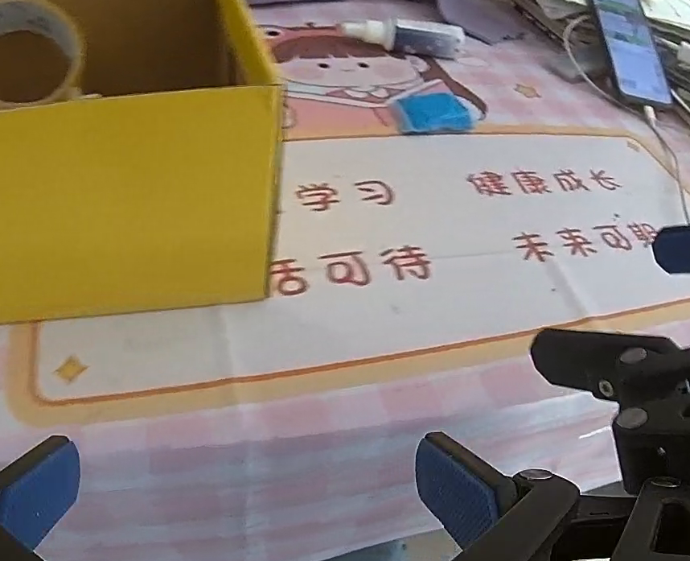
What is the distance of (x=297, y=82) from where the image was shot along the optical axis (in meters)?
0.47

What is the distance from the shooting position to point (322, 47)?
533 mm

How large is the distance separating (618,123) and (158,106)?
0.47 m

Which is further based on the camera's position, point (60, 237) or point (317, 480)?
point (317, 480)

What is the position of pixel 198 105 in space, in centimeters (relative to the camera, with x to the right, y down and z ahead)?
(-5.3, -6.5, 21.0)

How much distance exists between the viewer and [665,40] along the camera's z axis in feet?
1.90

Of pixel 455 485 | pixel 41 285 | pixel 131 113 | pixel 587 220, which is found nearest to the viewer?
pixel 455 485

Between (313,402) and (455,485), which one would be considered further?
(313,402)

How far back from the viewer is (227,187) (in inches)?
9.53

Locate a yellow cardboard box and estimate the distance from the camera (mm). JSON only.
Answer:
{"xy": [23, 218], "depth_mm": 221}

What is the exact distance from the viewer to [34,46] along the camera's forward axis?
355 mm

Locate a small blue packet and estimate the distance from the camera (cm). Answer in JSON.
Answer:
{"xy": [433, 115], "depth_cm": 43.8}

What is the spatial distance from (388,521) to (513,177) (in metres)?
0.25

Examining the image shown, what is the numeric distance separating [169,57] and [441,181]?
210 mm

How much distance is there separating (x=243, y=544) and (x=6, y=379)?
15.1 cm

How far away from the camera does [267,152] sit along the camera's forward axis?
0.24 meters

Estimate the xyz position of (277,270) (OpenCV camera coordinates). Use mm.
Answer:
(-36, -5, 315)

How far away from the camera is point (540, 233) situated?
375 mm

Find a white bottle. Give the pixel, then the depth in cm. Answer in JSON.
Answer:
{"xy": [405, 35], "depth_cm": 53.0}

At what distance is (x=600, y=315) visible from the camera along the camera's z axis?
0.33m
